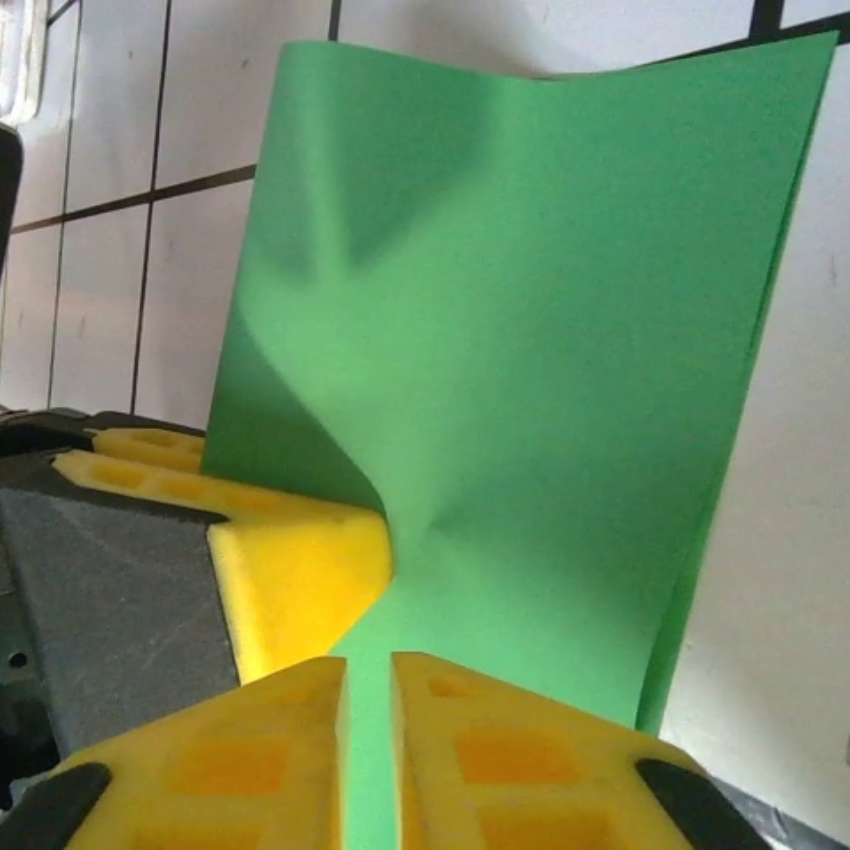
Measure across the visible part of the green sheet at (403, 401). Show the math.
Real span ≈ 9.0 cm
Edge pixels: (222, 364), (723, 469)
Span in pixels = √((723 − 222)² + (469 − 364)²) = 512 px
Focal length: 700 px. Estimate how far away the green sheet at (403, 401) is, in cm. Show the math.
Depth = focal length × real span / span in pixels = 700 × 9.0 / 512 = 12.3 cm
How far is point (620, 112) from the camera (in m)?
0.108
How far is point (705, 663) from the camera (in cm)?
9.6
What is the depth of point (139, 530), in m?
0.109
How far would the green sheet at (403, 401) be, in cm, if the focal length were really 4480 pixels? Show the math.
Depth = focal length × real span / span in pixels = 4480 × 9.0 / 512 = 78.8 cm
